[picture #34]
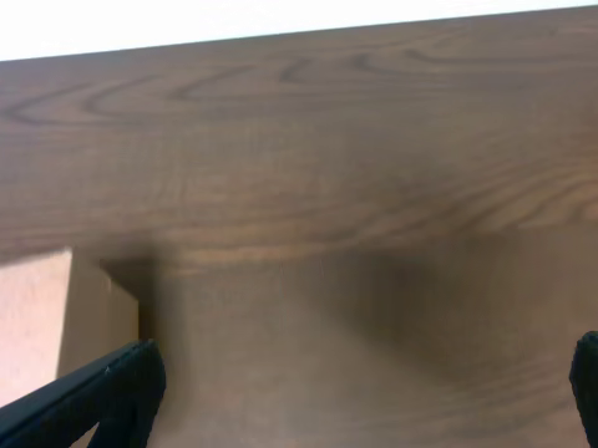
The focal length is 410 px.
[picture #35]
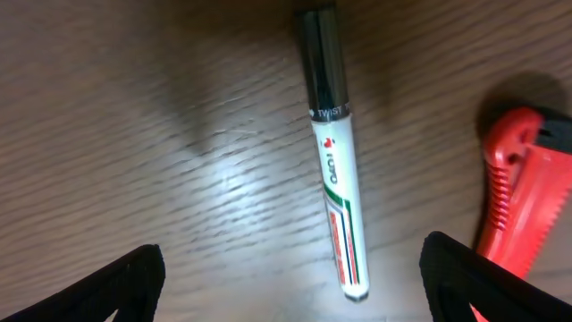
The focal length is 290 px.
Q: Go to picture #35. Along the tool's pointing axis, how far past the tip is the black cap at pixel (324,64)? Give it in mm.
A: around 35 mm
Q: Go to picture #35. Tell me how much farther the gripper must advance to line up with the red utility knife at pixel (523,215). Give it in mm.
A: around 33 mm
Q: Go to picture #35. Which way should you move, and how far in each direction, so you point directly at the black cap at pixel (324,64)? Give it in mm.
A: 15 mm to the right, then 59 mm up
